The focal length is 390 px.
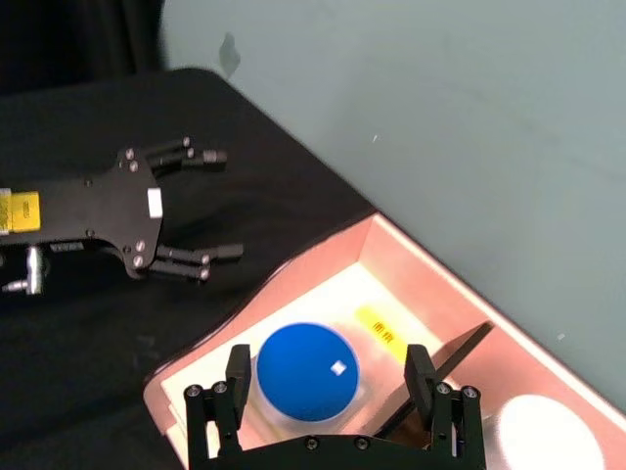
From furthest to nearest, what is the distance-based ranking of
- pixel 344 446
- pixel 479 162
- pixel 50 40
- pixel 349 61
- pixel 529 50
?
pixel 50 40 > pixel 349 61 > pixel 479 162 > pixel 529 50 > pixel 344 446

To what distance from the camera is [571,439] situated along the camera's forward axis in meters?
0.135

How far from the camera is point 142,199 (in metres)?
0.259

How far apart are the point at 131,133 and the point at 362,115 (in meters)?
0.324

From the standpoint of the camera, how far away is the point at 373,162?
49.2 centimetres

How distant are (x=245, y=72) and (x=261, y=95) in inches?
2.01

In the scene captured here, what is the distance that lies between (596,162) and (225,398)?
0.326 metres

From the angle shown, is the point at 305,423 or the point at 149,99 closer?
the point at 305,423

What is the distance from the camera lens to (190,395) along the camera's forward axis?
13.5cm

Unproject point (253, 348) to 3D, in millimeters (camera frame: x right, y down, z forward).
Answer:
(-38, 76, 258)

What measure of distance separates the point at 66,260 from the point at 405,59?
0.401 metres

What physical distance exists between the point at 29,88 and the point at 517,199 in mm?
910

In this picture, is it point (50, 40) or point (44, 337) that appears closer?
point (44, 337)

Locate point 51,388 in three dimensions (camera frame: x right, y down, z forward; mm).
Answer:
(-202, 119, 298)

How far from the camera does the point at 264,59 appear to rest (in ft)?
1.908

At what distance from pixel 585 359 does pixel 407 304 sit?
0.730ft

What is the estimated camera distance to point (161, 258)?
0.837ft

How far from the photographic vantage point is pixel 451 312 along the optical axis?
259 mm

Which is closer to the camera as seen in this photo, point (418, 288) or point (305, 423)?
point (305, 423)

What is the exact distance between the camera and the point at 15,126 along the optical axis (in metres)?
0.516

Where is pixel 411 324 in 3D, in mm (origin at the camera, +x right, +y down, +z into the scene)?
(75, 66, 286)

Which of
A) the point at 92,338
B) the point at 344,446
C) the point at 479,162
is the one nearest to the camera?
the point at 344,446

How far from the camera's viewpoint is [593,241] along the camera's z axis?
0.326 m
